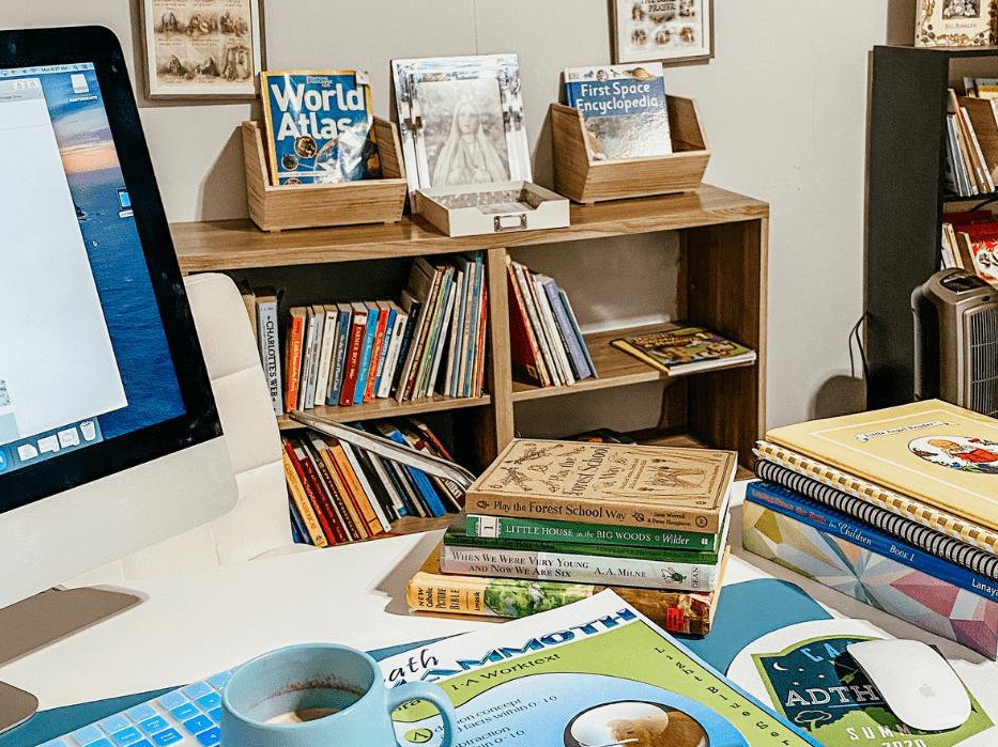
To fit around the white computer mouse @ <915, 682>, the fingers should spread 4.7 cm.
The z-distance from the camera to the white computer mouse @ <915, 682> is 115.8 cm.
